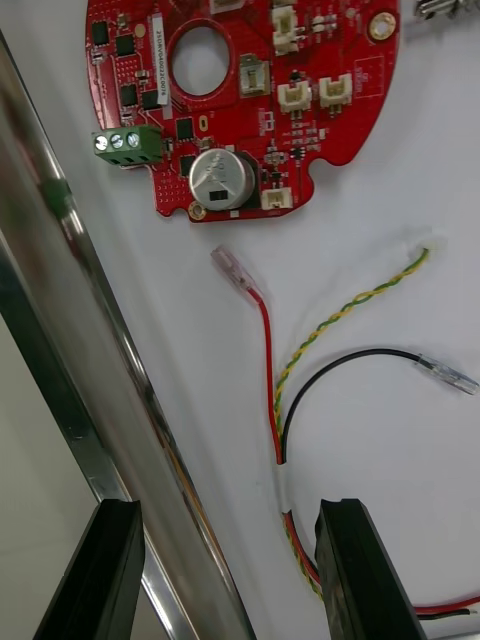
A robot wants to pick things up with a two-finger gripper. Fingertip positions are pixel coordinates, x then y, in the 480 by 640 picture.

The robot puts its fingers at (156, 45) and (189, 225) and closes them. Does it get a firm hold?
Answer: No

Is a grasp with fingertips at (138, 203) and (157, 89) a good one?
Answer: Yes

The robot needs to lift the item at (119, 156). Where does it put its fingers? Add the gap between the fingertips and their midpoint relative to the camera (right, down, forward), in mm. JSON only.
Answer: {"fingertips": [[122, 95], [146, 199]], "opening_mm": 31, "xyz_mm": [-30, -53, 121]}

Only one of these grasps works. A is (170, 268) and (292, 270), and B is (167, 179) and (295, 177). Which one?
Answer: B

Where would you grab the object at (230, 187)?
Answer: [[211, 245], [247, 114]]

